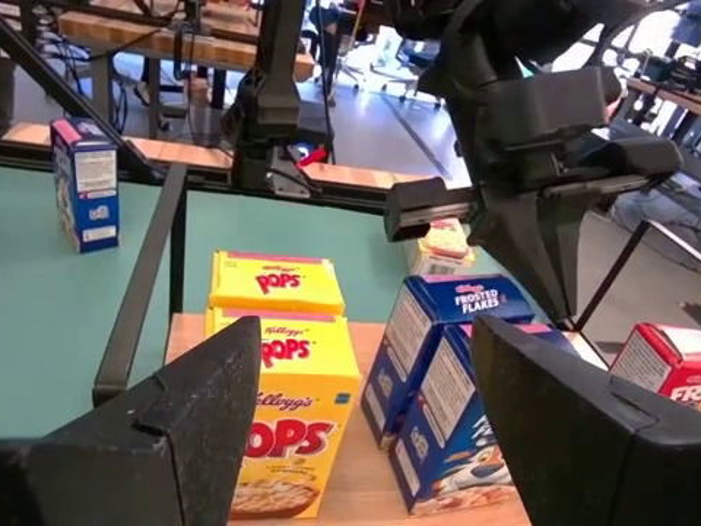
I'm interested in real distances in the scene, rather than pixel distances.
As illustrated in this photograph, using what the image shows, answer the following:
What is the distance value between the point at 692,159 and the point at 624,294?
144.7 cm

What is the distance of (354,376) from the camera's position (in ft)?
0.707

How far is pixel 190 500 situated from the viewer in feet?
0.219

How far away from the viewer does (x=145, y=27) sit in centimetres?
148.6

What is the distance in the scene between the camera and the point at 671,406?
2.61 inches

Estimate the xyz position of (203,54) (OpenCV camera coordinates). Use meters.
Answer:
(-0.474, -0.671, 1.509)

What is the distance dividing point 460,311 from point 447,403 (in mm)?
51

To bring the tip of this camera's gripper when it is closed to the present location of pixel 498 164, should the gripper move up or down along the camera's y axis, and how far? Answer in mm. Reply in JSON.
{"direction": "up", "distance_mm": 79}

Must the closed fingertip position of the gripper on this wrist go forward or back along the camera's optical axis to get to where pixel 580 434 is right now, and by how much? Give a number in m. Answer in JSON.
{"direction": "back", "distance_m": 0.040}

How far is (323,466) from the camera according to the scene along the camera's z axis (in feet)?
0.814

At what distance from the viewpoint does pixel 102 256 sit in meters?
0.496

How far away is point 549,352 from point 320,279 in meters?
0.188

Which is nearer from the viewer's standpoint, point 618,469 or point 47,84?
point 618,469

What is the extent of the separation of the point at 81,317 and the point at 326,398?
305mm

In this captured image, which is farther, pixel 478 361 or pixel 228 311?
pixel 228 311

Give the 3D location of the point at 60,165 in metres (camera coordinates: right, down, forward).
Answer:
(-0.297, -0.099, 0.474)

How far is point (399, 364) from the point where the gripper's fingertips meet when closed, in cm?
19.9

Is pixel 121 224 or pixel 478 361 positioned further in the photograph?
pixel 121 224

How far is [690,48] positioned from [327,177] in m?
4.145

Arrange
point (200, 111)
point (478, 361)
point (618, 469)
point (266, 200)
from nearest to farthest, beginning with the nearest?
point (618, 469), point (478, 361), point (266, 200), point (200, 111)

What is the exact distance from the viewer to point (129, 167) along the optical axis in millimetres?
605

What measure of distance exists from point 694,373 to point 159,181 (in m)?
0.593

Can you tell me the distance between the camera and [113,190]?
0.476 m

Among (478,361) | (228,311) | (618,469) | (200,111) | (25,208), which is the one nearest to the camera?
(618,469)

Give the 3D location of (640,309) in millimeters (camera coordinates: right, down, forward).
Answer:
(1420, 226, 2375)

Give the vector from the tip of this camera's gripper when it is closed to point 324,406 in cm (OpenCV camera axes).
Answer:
(-1.9, 4.9, 11.2)

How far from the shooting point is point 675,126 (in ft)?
11.731
